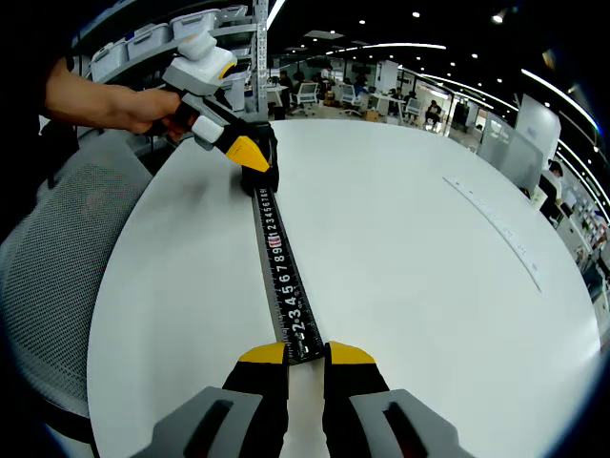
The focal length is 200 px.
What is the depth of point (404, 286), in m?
0.158
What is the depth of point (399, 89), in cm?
385.3
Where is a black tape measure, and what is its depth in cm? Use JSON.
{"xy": [291, 310], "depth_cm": 12.8}
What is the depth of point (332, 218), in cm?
21.6
